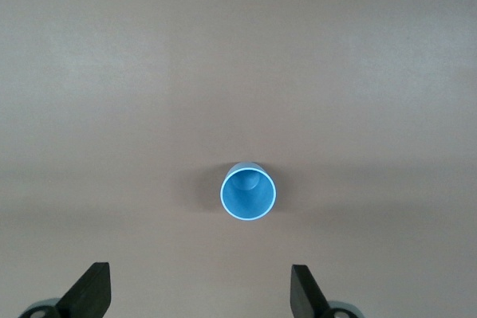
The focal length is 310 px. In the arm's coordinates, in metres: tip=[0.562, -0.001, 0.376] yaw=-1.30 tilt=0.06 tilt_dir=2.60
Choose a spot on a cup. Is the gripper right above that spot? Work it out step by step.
Cup: pixel (249, 190)
Spot straight below the gripper: (224, 159)
Error right in the picture ≈ 0.042 m
Error up in the picture ≈ -0.055 m
Picture right, in the arm's axes = (cos(yaw), sin(yaw)) = (cos(-1.30), sin(-1.30)) = (0.267, -0.964)
Picture up, in the arm's axes = (-sin(yaw), cos(yaw)) = (0.964, 0.267)
Move = error right × picture right + error up × picture up = 0.042 × (0.267, -0.964) + (-0.055) × (0.964, 0.267) = (-0.042, -0.055) m
Goal = tip + move = (0.562, -0.001) + (-0.042, -0.055) = (0.520, -0.056) m
Length of the move = √((-0.042)² + (-0.055)²) = 0.069 m
Lined up (within 0.02 m)? 0.069 ≥ 0.02, so no
